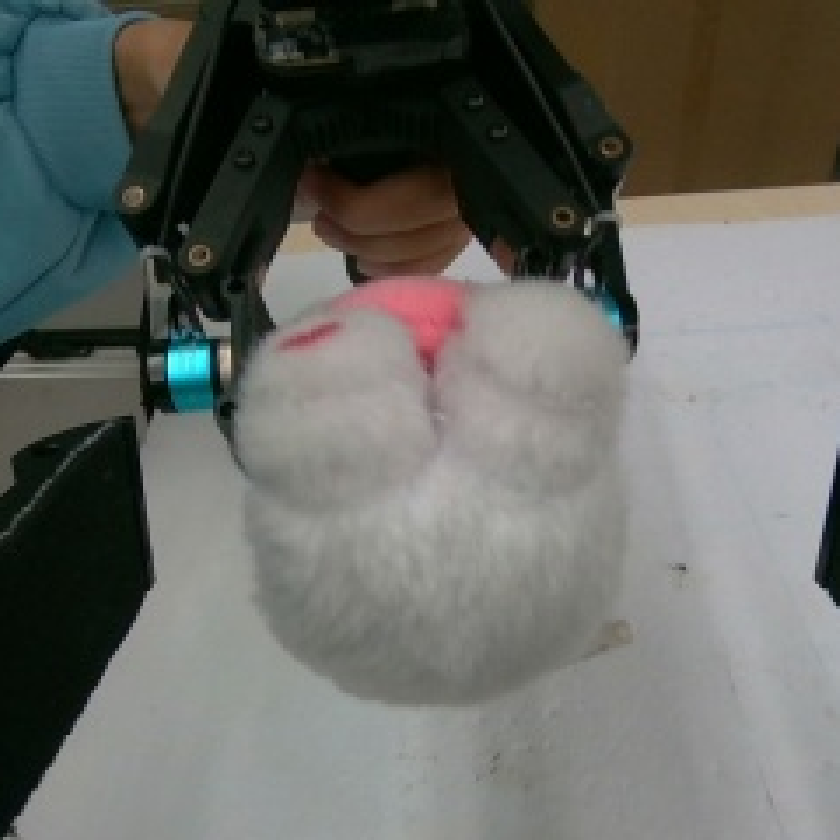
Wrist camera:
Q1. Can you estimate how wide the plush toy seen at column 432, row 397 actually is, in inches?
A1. My estimate is 1.6 in.

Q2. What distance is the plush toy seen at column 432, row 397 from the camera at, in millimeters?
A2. Roughly 79 mm from the viewpoint.

